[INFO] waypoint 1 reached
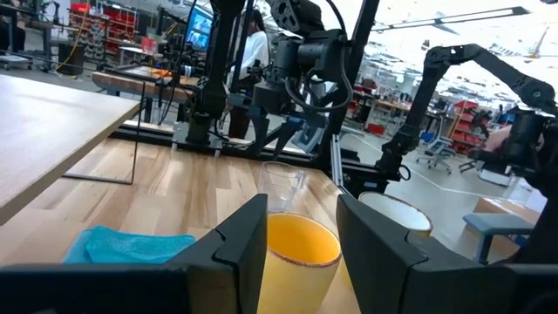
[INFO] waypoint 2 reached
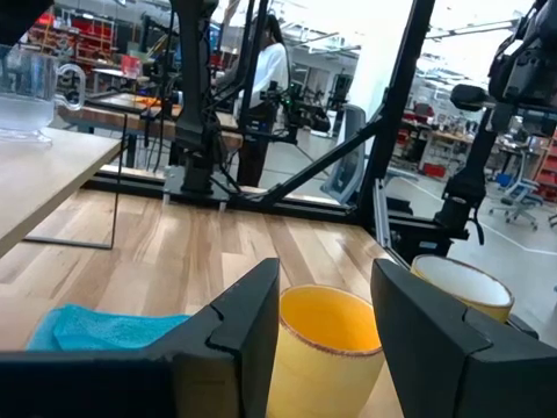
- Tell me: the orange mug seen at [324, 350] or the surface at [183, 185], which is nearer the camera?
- The orange mug seen at [324, 350]
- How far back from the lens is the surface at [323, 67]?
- 431.2 cm
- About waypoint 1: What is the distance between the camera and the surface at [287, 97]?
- 50.7 cm
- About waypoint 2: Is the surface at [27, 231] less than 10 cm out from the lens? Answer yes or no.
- No
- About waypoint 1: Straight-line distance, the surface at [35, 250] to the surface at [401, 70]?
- 496.5 cm
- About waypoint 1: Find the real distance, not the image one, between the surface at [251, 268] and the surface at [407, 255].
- 3.7 cm
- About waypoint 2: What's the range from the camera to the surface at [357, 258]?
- 66.3 cm
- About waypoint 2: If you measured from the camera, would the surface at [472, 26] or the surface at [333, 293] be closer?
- The surface at [333, 293]
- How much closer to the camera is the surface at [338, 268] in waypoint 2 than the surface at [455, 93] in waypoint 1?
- 382.6 cm
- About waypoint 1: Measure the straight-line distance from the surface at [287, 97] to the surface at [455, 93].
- 488.0 cm
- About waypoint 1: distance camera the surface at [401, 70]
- 449.3 cm
